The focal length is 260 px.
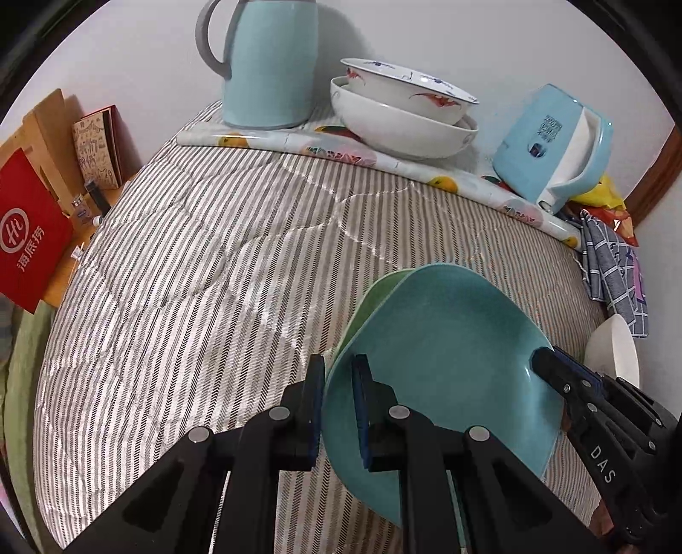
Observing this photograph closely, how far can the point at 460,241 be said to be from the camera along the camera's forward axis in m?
0.24

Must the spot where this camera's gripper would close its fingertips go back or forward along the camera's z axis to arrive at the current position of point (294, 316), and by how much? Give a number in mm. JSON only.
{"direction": "forward", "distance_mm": 50}

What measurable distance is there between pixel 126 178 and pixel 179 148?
39.0cm

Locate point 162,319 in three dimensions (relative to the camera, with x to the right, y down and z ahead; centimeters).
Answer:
(-12.8, 1.7, 16.2)

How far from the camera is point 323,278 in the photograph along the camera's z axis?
7.80 inches

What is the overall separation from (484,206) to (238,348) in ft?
1.04

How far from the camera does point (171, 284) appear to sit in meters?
0.17

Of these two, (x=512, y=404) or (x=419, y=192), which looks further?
(x=419, y=192)

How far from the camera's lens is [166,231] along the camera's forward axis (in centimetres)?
19.6

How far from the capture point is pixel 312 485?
5.11 inches

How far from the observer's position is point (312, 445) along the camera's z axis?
0.07 meters

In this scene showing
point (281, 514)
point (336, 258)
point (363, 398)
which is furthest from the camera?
point (336, 258)

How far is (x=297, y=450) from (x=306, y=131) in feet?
1.08

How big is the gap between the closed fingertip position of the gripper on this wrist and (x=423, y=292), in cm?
6.2

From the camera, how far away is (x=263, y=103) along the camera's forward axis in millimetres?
247

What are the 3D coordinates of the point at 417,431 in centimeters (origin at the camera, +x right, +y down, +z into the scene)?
(2.3, 3.9, 6.6)

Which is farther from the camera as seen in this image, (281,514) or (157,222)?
(157,222)

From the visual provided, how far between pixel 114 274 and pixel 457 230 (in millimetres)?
336

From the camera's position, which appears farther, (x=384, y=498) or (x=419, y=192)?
(x=419, y=192)

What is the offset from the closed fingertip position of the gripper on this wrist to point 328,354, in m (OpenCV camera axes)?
(-0.005, 0.004, 0.041)

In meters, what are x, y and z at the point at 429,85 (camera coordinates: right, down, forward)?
(0.138, -0.315, 0.278)

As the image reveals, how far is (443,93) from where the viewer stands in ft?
0.61

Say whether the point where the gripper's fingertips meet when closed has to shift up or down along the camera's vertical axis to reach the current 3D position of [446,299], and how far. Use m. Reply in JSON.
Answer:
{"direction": "up", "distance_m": 0.033}

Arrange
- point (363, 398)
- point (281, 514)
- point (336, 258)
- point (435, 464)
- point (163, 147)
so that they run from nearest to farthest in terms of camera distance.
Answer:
1. point (435, 464)
2. point (363, 398)
3. point (281, 514)
4. point (336, 258)
5. point (163, 147)

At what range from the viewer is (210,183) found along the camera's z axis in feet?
0.75

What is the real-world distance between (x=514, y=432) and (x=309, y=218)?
0.23m

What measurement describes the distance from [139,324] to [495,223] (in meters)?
0.38
